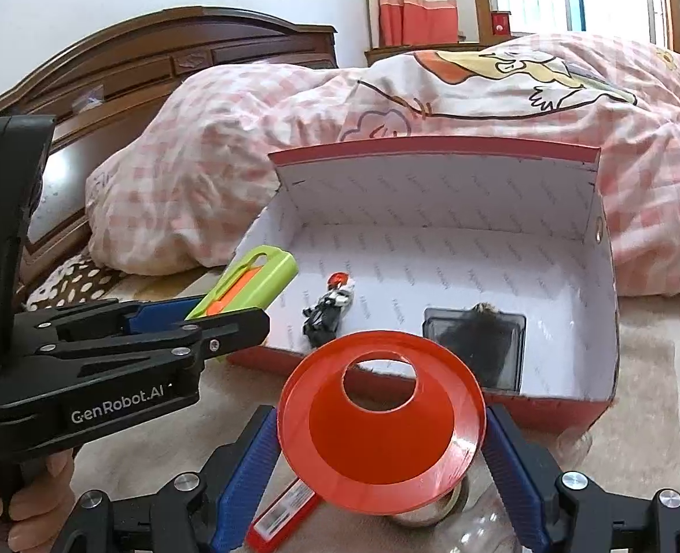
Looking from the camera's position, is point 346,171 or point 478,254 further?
point 346,171

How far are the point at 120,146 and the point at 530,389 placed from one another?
1144 millimetres

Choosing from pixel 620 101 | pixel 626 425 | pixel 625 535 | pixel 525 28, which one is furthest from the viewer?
pixel 525 28

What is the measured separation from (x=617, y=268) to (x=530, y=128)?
13.8cm

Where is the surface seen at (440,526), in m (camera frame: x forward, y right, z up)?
(0.143, 0.048, -0.126)

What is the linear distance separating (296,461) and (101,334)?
13.0 cm

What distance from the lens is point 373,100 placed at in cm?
33.7

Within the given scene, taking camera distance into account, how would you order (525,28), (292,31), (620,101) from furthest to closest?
(525,28) > (292,31) > (620,101)

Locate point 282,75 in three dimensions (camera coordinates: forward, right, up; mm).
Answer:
(429, -86, 276)

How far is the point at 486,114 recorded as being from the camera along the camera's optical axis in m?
0.278

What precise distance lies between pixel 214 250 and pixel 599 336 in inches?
15.73

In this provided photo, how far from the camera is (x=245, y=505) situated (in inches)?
2.92

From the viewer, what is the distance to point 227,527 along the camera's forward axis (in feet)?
0.201

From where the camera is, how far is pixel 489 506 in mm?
143

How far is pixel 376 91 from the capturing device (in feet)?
1.104

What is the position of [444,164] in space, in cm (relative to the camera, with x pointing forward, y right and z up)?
(25.7, 7.8, 8.8)

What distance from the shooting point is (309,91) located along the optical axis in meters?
0.412

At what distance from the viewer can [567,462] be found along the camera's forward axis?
0.472 ft

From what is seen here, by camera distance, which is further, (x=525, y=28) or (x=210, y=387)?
(x=525, y=28)

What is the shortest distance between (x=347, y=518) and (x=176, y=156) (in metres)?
0.417

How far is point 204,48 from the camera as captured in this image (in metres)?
1.129
